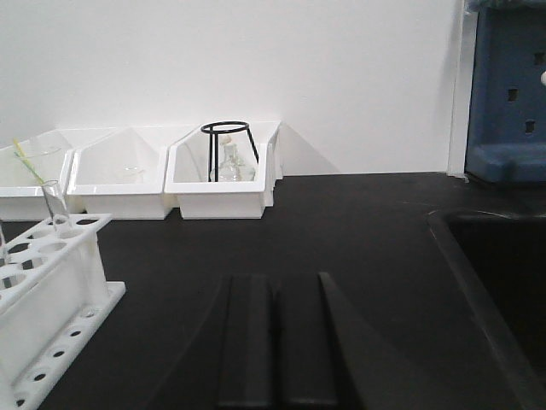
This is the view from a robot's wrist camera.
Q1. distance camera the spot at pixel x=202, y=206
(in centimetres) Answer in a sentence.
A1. From the lens, the spot at pixel x=202, y=206 is about 66.6 centimetres away.

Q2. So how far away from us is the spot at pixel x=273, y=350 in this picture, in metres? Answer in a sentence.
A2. From the lens, the spot at pixel x=273, y=350 is about 0.082 metres away.

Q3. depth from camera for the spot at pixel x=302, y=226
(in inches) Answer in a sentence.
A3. From the viewpoint of this photo, the spot at pixel x=302, y=226 is 24.8 inches away.

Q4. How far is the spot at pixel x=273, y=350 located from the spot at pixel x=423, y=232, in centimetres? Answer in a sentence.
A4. distance from the spot at pixel x=273, y=350 to the spot at pixel x=423, y=232 is roughly 54.4 centimetres

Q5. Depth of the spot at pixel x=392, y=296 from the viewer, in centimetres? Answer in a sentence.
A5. The distance between the lens and the spot at pixel x=392, y=296 is 45.0 centimetres.

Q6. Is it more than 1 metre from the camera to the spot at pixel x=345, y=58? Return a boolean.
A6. False

